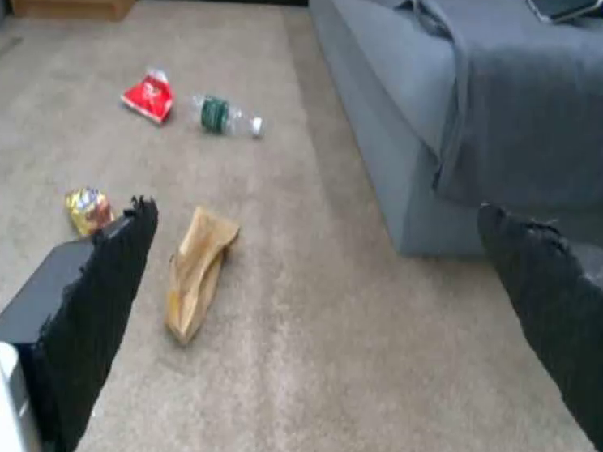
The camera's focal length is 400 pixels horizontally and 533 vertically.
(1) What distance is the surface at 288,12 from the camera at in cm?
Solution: About 180.1 cm.
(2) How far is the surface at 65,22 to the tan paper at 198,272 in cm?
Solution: roughly 134.7 cm
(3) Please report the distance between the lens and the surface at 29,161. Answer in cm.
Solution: It's about 83.0 cm away.
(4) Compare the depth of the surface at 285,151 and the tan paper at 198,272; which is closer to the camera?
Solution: It's the tan paper at 198,272.
